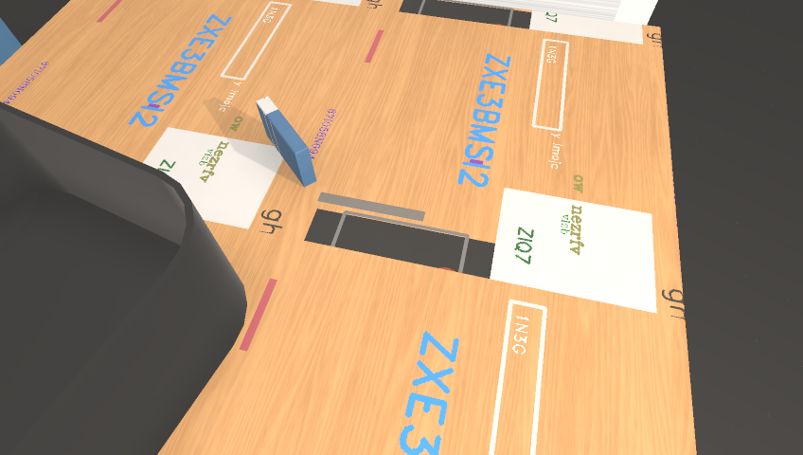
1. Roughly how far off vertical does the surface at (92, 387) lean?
0 degrees
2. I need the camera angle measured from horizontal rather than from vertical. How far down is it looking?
57 degrees
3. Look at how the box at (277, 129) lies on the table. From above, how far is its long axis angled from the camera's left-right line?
56 degrees
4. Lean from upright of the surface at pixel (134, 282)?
90 degrees
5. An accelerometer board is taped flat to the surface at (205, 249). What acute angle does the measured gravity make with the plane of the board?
0 degrees
